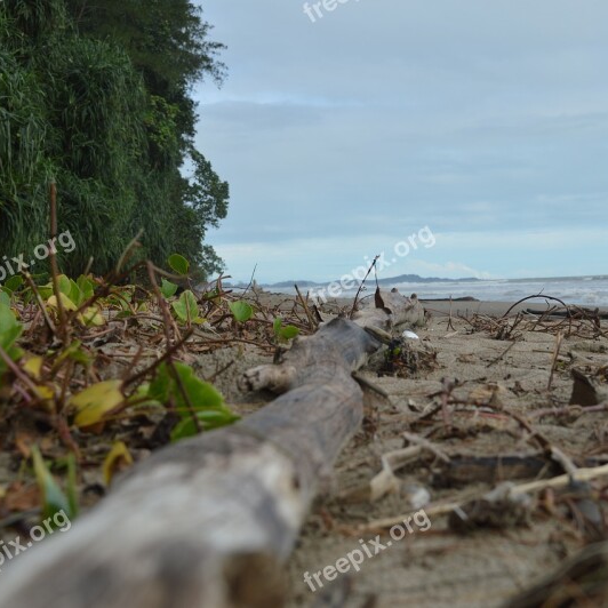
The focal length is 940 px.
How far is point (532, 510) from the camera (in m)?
0.838
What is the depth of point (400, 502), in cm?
88.8
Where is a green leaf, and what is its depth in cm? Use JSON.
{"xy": [198, 399], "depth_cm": 91.2}
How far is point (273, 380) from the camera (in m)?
1.154
